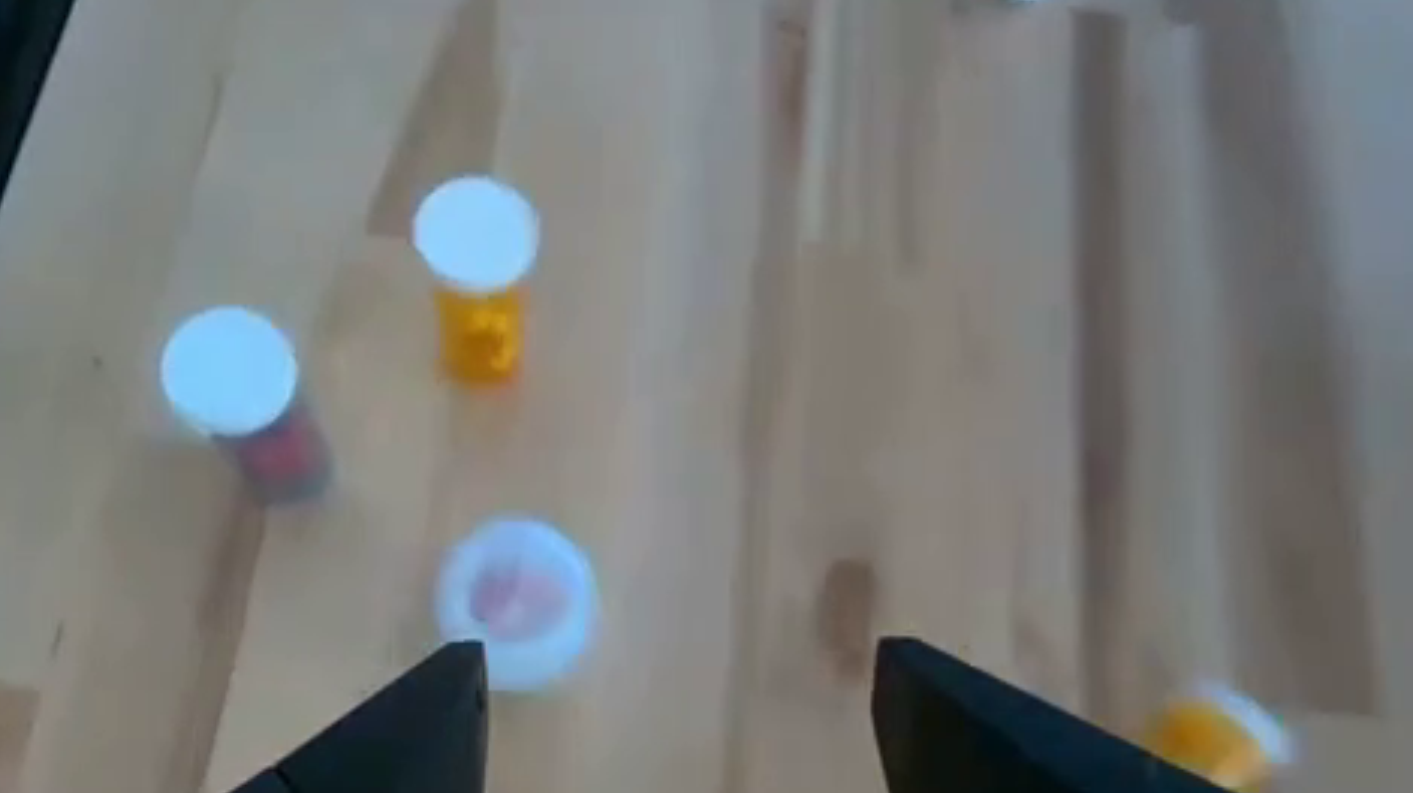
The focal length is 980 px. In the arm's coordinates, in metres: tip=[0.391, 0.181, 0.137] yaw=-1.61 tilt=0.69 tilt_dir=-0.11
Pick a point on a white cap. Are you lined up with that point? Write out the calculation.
White cap: at (474, 227)
Where the gripper would land if it went straight down: (612, 770)
Offset right in the picture ≈ -0.035 m
Offset up in the picture ≈ 0.112 m
Picture right, in the arm's axes = (cos(yaw), sin(yaw)) = (cos(-1.61), sin(-1.61)) = (-0.039, -0.999)
Picture up, in the arm's axes = (-sin(yaw), cos(yaw)) = (0.999, -0.039)
Move = offset right × picture right + offset up × picture up = -0.035 × (-0.039, -0.999) + 0.112 × (0.999, -0.039) = (0.113, 0.031) m
New position = tip + move = (0.391, 0.181) + (0.113, 0.031) = (0.504, 0.212) m
Length of the move = √(0.113² + 0.031²) = 0.117 m
Lined up (within 0.02 m)? 0.117 ≥ 0.02, so no
